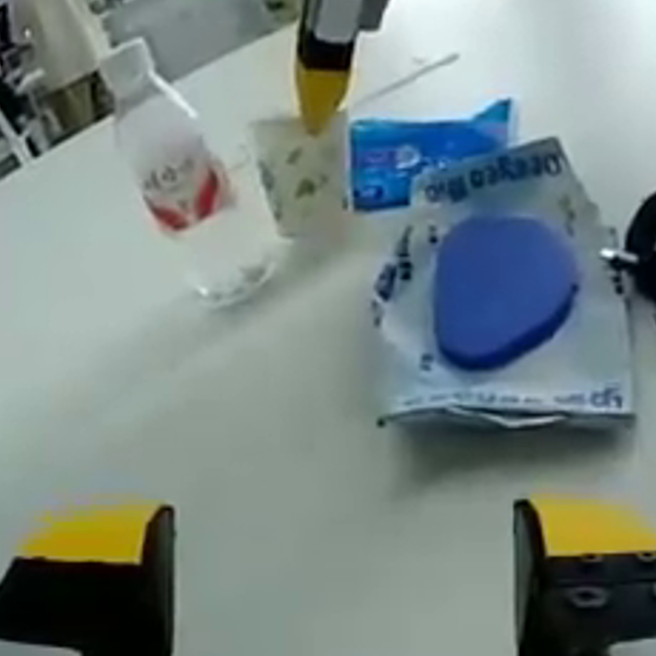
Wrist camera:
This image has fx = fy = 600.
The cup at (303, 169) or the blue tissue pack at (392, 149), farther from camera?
blue tissue pack
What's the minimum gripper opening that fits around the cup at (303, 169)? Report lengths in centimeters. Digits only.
5.5
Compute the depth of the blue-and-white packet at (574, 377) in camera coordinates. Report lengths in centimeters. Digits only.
24.0
